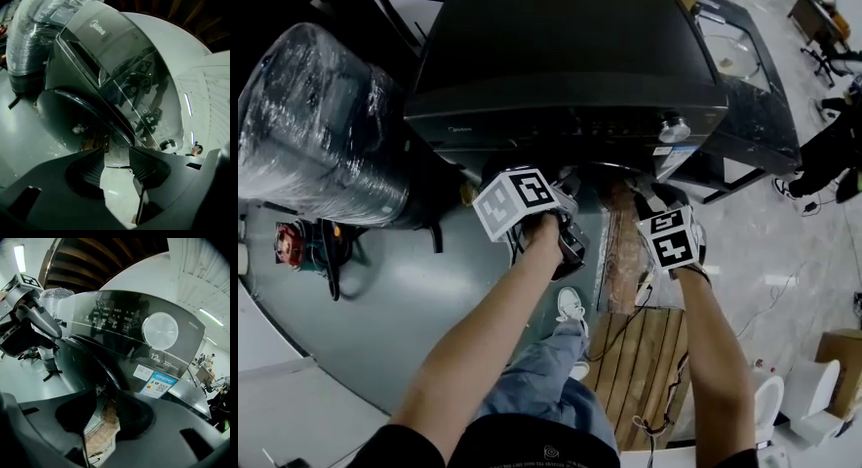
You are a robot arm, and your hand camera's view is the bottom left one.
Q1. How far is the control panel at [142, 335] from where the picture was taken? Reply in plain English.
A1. Depth: 4.5 inches.

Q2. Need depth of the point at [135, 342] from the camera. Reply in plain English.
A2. Maybe 5.2 inches.

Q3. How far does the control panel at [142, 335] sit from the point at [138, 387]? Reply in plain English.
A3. 5.1 inches or so.

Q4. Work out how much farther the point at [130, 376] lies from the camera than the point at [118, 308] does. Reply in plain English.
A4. 1.5 inches farther.

